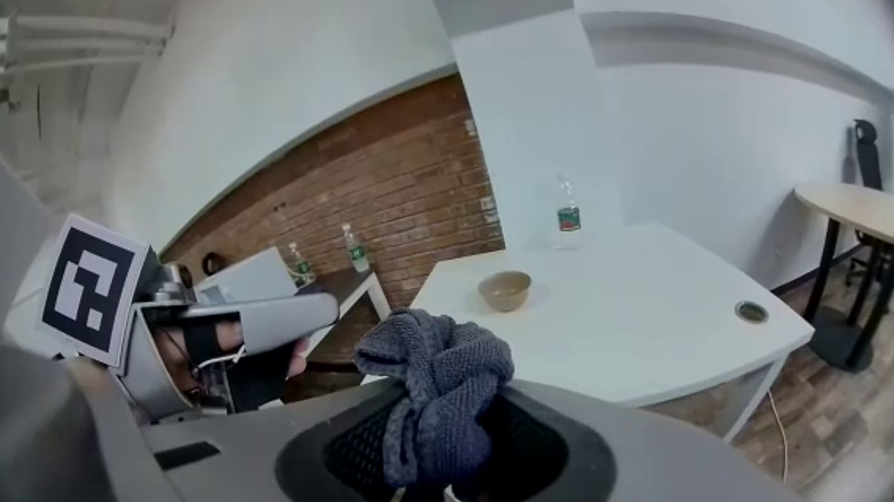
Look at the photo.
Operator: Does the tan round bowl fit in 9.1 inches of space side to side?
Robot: yes
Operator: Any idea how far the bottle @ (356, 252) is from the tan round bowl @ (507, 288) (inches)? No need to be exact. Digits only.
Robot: 29
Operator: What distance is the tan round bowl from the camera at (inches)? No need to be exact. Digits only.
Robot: 20
